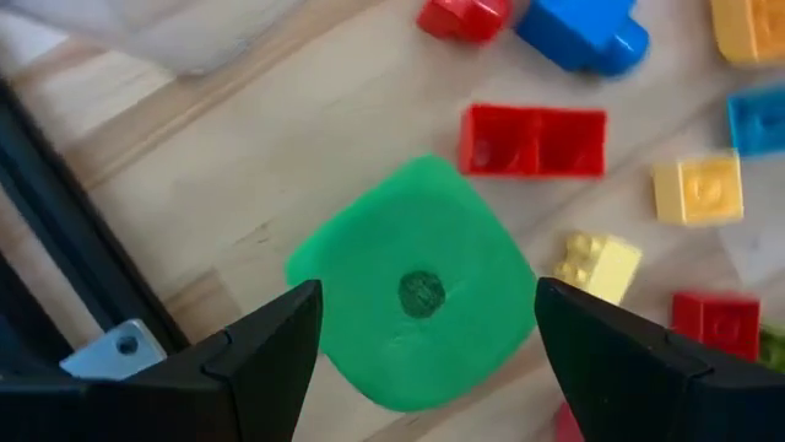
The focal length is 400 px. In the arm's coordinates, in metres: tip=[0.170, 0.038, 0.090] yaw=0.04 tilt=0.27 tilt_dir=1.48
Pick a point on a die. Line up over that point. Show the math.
Die: at (417, 295)
Going straight down, the gripper lands at: (422, 273)
Error right in the picture ≈ -0.002 m
Error up in the picture ≈ -0.008 m
Picture right, in the arm's axes = (cos(yaw), sin(yaw)) = (cos(0.04), sin(0.04)) = (0.999, 0.040)
Picture up, in the arm's axes = (-sin(yaw), cos(yaw)) = (-0.040, 0.999)
Move = error right × picture right + error up × picture up = -0.002 × (0.999, 0.040) + (-0.008) × (-0.040, 0.999) = (-0.002, -0.008) m
Goal = tip + move = (0.170, 0.038) + (-0.002, -0.008) = (0.168, 0.030) m
Length of the move = √((-0.002)² + (-0.008)²) = 0.008 m
Lined up to begin with (within 0.02 m)? 0.008 < 0.02, so yes
